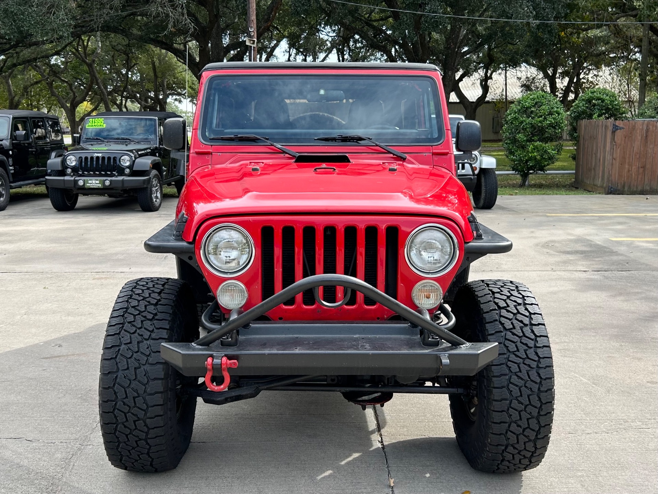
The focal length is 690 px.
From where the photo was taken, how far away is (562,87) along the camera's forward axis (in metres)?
43.5

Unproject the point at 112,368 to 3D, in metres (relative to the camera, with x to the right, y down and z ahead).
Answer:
(-0.91, 0.51, 2.89)

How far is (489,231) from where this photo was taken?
3496 mm

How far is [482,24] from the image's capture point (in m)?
21.6

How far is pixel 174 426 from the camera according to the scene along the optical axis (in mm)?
3029

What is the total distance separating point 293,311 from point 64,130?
14.7m

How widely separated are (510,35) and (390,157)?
67.0 feet

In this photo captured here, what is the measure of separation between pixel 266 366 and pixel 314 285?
37cm

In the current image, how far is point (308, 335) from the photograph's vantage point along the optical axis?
279 cm

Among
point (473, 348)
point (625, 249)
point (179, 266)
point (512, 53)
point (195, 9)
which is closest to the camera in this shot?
point (473, 348)

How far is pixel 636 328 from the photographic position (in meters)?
5.44

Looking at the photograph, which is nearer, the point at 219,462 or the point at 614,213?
the point at 219,462

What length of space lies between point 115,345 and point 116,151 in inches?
394

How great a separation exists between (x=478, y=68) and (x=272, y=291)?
34644 millimetres

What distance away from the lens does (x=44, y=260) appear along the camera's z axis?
8.05m

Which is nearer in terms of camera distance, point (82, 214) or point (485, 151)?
point (82, 214)

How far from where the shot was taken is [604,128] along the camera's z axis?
15.2 m

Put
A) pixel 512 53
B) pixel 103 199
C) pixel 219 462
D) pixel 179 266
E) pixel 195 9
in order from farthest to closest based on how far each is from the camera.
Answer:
pixel 512 53 → pixel 195 9 → pixel 103 199 → pixel 179 266 → pixel 219 462

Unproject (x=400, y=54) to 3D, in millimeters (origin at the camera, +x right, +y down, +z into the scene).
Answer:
(2856, -7669, 27359)

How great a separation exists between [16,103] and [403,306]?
138ft

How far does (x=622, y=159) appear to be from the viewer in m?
15.1

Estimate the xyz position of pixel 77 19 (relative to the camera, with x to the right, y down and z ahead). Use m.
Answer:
(-6.99, -6.32, 19.09)

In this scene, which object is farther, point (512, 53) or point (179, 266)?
point (512, 53)
